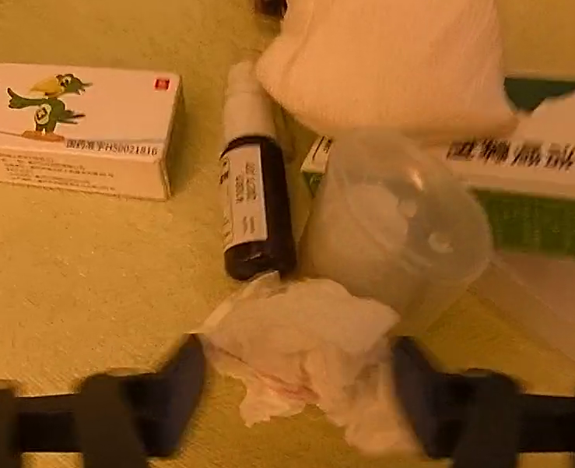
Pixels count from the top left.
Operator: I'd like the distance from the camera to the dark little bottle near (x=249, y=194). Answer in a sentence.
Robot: In camera coordinates, the dark little bottle near (x=249, y=194) has a depth of 189 millimetres.
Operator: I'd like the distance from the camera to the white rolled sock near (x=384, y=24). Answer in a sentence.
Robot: In camera coordinates, the white rolled sock near (x=384, y=24) has a depth of 159 millimetres.
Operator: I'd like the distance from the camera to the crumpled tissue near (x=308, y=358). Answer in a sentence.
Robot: In camera coordinates, the crumpled tissue near (x=308, y=358) has a depth of 141 millimetres.
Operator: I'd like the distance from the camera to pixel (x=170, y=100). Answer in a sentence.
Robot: In camera coordinates, pixel (x=170, y=100) has a depth of 204 millimetres.
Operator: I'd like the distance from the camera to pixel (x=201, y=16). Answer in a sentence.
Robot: In camera coordinates, pixel (x=201, y=16) has a depth of 255 millimetres.
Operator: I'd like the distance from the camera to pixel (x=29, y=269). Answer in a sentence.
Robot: In camera coordinates, pixel (x=29, y=269) has a depth of 201 millimetres.
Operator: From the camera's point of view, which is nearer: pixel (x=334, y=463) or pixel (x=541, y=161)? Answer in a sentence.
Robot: Of pixel (x=334, y=463) and pixel (x=541, y=161), the camera is closer to pixel (x=541, y=161).
